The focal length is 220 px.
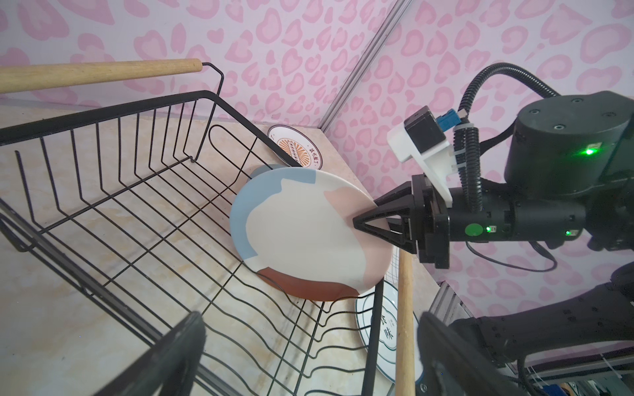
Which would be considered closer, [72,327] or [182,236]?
[72,327]

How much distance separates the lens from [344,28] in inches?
26.52

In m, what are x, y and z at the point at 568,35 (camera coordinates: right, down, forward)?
(0.606, -0.354, 0.517)

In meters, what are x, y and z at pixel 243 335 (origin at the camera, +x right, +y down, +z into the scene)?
(-0.101, 0.199, 0.343)

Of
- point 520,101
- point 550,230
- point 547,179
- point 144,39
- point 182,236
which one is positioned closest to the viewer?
point 547,179

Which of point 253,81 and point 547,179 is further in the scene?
point 253,81

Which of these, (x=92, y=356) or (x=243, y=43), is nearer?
(x=92, y=356)

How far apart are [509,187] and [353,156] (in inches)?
28.99

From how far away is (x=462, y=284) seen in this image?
0.727 metres

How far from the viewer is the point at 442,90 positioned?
0.691 m

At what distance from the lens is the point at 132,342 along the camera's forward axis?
0.273 metres

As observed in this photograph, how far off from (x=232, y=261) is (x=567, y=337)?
547 millimetres

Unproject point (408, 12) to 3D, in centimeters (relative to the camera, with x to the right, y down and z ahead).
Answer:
(32.2, -56.2, 71.4)

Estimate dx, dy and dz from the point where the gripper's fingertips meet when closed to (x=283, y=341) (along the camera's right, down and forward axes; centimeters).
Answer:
(-4.2, 17.3, 27.6)

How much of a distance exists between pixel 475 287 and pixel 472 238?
0.643 meters

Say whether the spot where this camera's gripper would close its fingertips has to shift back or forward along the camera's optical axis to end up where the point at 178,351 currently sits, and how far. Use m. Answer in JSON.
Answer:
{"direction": "back", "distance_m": 0.017}

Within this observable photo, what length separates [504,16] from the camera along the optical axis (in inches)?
22.73

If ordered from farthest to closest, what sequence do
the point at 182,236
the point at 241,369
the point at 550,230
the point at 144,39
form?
the point at 144,39 → the point at 182,236 → the point at 241,369 → the point at 550,230

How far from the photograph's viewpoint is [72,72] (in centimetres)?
21.5

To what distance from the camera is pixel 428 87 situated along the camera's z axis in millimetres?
714

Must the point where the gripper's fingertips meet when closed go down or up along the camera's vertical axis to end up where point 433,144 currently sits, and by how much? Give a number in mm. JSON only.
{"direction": "up", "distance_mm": 97}

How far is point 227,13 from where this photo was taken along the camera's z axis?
1.556ft

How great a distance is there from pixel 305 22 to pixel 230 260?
1.935ft

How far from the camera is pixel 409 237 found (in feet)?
0.816

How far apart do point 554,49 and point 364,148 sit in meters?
0.536

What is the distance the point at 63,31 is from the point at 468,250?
1.054 metres

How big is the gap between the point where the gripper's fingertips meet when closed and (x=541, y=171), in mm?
217
